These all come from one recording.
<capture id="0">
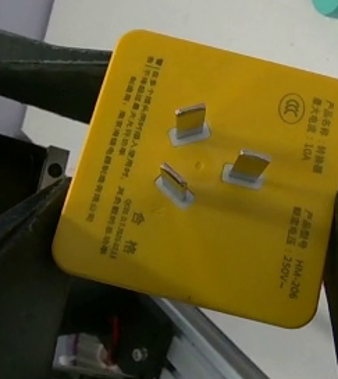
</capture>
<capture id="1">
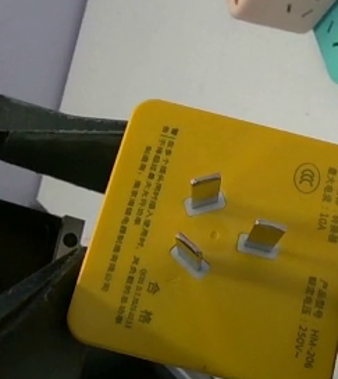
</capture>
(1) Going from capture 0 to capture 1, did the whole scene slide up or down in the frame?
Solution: down
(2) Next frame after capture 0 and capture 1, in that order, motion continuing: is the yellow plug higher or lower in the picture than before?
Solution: lower
